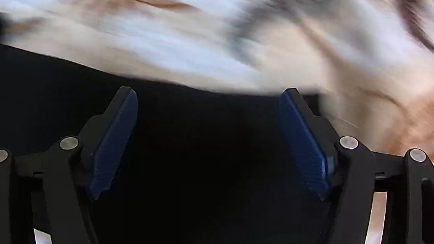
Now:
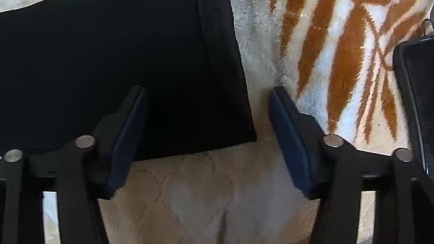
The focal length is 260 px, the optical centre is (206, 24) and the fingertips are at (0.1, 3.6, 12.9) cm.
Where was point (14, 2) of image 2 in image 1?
[82, 45]
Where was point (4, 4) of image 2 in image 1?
[64, 36]
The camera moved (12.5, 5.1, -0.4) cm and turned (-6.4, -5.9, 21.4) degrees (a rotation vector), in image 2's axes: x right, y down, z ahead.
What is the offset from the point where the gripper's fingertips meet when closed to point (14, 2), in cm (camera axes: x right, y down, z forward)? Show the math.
Match in image 1: (82, 45)
Lens distortion: too large to triangulate
Depth ≈ 22.4 cm
Right of the camera ≈ -20.8 cm
Down from the camera ≈ -2.4 cm
From the fingertips = (right, down, depth) - fingertips = (-20.8, -2.4, 22.4) - (0.1, 3.6, 12.9) = (-20.9, -6.0, 9.5) cm
Between the fingers? no
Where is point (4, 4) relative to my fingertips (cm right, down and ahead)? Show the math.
Match in image 1: (64, 36)
Lens distortion: too large to triangulate
Depth ≈ 22.8 cm
Right of the camera ≈ -22.9 cm
Down from the camera ≈ -2.3 cm
From the fingertips = (right, down, depth) - fingertips = (-22.9, -2.3, 22.8) - (0.1, 3.6, 12.9) = (-23.0, -5.9, 9.9) cm
Between the fingers? no
